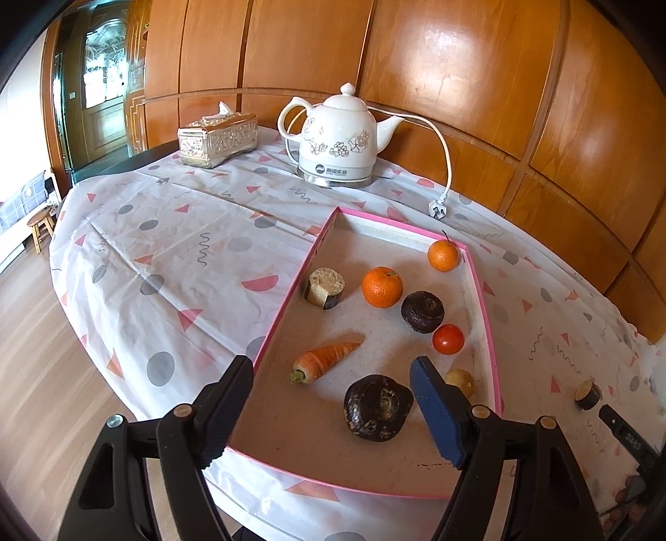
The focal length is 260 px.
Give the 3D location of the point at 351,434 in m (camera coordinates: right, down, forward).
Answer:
(0.015, 0.103, 0.162)

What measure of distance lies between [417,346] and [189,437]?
0.671 feet

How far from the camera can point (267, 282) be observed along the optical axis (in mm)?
258

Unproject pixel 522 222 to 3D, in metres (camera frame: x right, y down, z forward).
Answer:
(0.419, -0.148, 0.429)

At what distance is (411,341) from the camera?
226 mm

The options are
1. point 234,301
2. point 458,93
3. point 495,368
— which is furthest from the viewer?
point 458,93

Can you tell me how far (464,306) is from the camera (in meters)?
0.269

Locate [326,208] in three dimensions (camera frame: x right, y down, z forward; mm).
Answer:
(-6, -124, 377)

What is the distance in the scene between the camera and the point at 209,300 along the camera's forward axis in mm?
228

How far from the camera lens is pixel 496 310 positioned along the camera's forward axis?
0.930ft

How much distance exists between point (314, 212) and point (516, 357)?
33.6 centimetres

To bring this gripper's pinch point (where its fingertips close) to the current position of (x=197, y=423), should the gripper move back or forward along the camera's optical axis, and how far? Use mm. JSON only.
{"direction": "back", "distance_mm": 66}

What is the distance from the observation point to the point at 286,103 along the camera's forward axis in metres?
0.536

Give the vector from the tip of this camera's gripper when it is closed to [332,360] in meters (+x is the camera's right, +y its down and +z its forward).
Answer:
(0.002, 0.019, 0.059)

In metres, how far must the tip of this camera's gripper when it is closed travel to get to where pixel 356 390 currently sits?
0.043

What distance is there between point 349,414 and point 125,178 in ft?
2.157

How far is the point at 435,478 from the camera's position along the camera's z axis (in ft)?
0.456

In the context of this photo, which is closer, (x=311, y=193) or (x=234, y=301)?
(x=234, y=301)

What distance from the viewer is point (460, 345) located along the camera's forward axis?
208 millimetres

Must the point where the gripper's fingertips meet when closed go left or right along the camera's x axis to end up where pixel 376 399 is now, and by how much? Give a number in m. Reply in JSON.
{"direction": "right", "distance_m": 0.031}

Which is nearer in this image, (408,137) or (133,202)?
(133,202)

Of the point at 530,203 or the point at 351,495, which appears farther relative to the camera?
the point at 530,203

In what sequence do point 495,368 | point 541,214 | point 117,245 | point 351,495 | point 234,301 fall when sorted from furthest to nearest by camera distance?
point 541,214, point 117,245, point 234,301, point 495,368, point 351,495

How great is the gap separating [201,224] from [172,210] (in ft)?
0.264

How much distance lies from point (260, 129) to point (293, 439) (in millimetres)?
727

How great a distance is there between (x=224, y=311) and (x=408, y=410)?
17.7 cm

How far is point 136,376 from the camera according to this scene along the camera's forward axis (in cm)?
16.7
